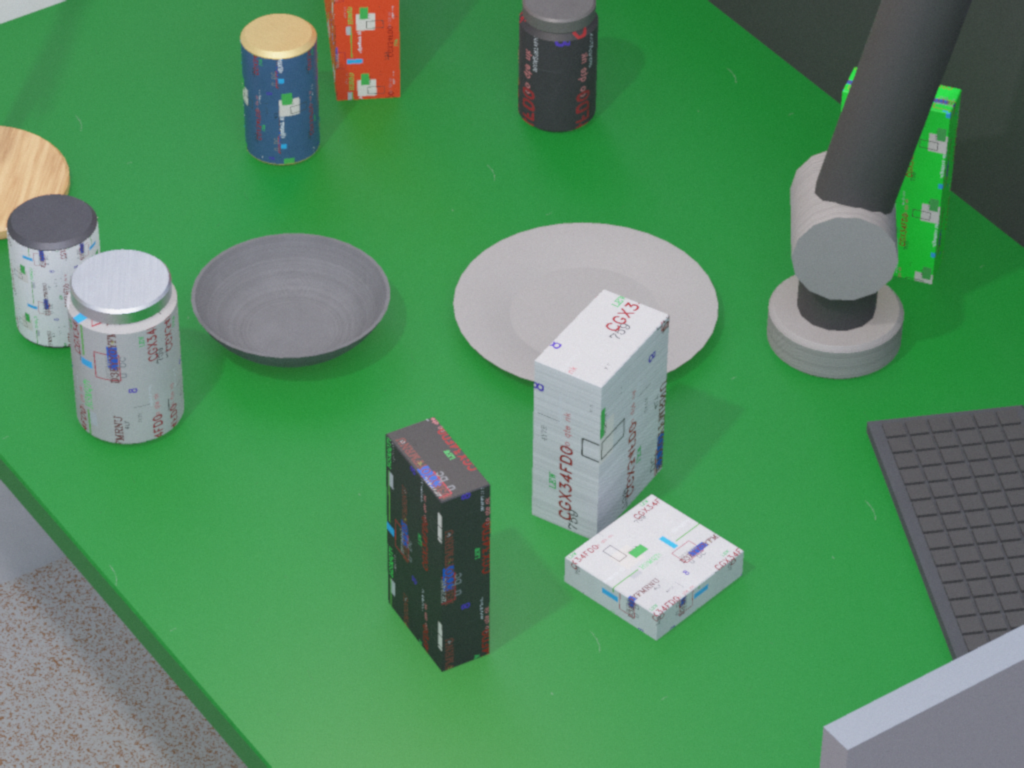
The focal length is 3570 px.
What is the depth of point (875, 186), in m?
2.83
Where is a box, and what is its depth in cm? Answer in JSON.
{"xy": [653, 566], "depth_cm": 272.2}
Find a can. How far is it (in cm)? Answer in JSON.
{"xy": [280, 89], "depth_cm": 309.3}
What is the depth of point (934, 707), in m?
1.86
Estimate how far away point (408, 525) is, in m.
2.63
